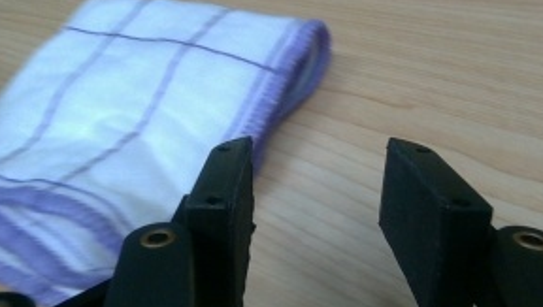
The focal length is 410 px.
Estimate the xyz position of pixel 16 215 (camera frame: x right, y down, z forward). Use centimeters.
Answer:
(-8.9, 2.2, 14.4)

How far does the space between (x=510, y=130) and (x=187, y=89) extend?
0.13 m

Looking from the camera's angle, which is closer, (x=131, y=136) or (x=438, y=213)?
(x=438, y=213)

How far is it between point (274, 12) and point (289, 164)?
0.342 feet

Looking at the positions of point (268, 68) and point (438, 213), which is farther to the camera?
point (268, 68)

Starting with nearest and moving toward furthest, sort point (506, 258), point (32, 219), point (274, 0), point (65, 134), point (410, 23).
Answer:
1. point (506, 258)
2. point (32, 219)
3. point (65, 134)
4. point (410, 23)
5. point (274, 0)

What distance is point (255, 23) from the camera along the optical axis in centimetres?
17.5

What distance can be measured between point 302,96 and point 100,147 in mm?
84

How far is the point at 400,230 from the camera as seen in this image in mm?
90

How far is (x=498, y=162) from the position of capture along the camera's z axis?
0.15 metres

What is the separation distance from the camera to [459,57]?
0.18 metres

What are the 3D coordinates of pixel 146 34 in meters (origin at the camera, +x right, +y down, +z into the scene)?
(-0.056, -0.054, 0.185)

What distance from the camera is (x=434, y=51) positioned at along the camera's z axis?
18.6 centimetres

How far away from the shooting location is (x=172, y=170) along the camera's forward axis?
15.0 centimetres

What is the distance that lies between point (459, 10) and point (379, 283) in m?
0.14

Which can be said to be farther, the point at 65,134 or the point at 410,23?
the point at 410,23

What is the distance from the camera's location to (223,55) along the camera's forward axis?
167 millimetres

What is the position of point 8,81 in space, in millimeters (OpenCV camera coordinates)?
(-150, -41, 235)

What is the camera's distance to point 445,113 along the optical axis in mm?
164

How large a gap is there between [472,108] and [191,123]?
112 millimetres

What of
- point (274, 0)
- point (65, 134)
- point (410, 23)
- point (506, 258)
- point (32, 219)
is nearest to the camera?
point (506, 258)

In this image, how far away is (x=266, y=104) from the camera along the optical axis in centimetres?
15.6

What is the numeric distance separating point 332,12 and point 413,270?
6.56 inches
